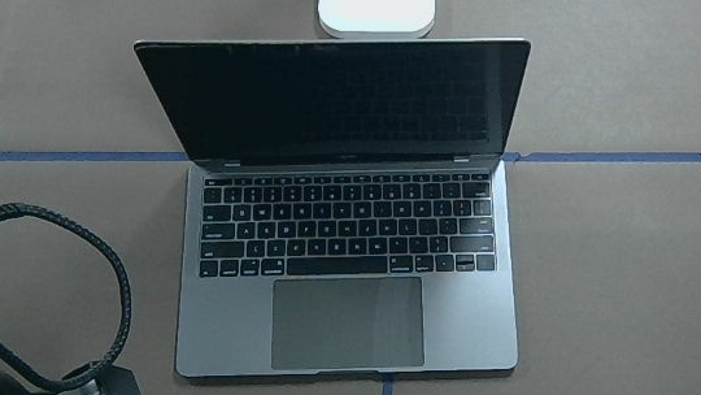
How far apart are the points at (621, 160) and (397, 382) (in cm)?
31.3
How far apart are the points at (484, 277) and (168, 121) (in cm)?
34.7
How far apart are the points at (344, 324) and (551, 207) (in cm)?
23.2
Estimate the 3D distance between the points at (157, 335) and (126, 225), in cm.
11.6
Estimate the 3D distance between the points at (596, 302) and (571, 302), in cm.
2.3
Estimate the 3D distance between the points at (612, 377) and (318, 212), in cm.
31.2
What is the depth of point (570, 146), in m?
0.90
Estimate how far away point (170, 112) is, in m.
0.90
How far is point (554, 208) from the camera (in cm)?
88.5
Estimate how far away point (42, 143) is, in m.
0.90
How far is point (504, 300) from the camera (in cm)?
83.6
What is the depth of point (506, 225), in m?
0.86
